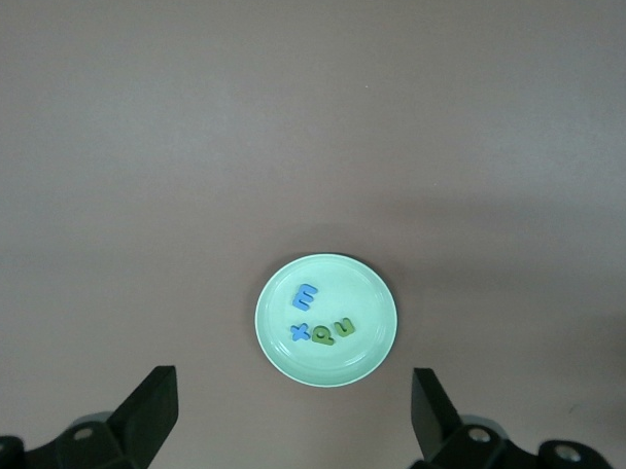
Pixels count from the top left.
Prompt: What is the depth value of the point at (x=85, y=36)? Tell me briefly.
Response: It's about 53.2 centimetres away.

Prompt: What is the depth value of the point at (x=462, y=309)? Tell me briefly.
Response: It's about 57.5 centimetres away.

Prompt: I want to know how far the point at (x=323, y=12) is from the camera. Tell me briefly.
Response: It's 51.4 centimetres away.

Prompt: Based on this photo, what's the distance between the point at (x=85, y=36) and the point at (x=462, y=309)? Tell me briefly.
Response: approx 63.9 centimetres

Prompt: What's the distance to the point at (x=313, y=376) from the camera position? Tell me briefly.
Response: Approximately 58.7 centimetres.

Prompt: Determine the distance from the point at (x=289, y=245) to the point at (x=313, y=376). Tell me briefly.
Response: 19.9 centimetres

